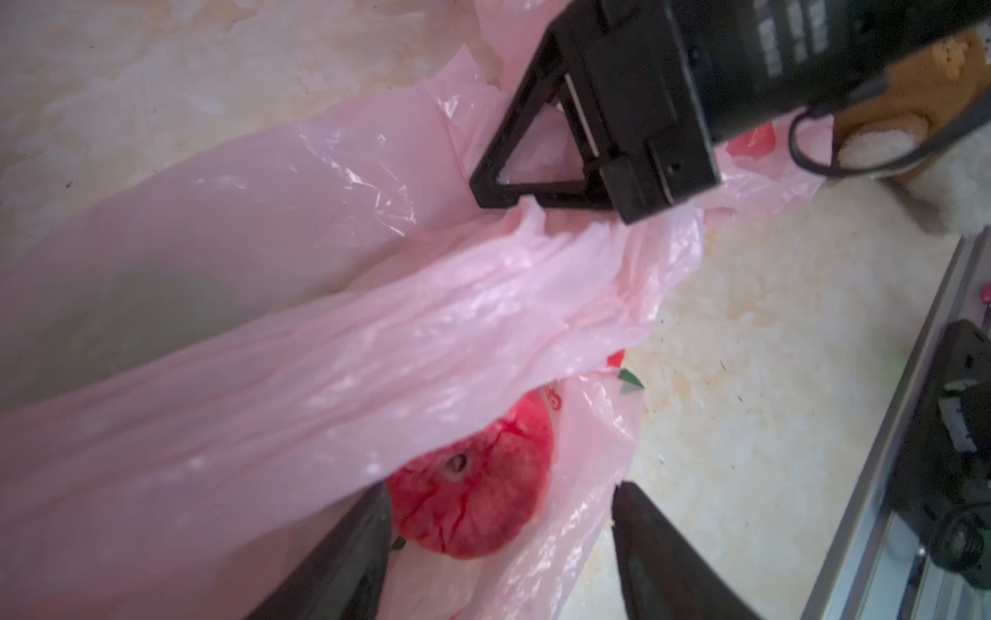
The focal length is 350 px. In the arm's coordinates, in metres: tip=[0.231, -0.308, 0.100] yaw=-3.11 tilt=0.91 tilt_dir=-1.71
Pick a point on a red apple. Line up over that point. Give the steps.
Red apple: pixel (471, 494)
Where the gripper would land: (478, 496)
Gap right in the image ≈ -0.002 m
Gap up in the image ≈ 0.001 m
Image right, in the arm's axes = (cos(yaw), sin(yaw)) = (cos(-3.11), sin(-3.11)) = (-1.000, -0.032)
Image up, in the arm's axes = (-sin(yaw), cos(yaw)) = (0.032, -1.000)
Move = gap right × image right + gap up × image up = -0.002 × (-1.000, -0.032) + 0.001 × (0.032, -1.000) = (0.002, -0.001) m
Goal = tip + move = (0.231, -0.308) + (0.002, -0.001) = (0.233, -0.309) m
Length of the move = √(0.002² + (-0.001)²) = 0.002 m
Lined up already (within 0.02 m)? 0.002 < 0.02, so yes
